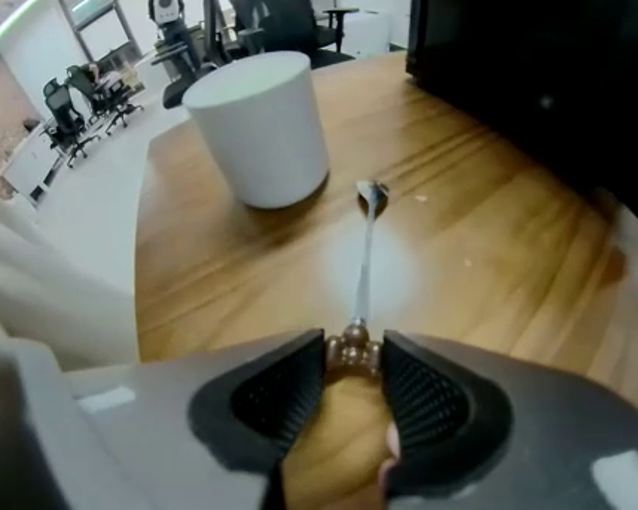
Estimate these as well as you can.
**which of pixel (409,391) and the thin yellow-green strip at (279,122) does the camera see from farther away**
Can't see any thin yellow-green strip

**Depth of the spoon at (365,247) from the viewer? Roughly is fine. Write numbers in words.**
Fifteen centimetres

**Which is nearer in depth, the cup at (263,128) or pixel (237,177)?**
The cup at (263,128)

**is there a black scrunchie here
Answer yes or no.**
No

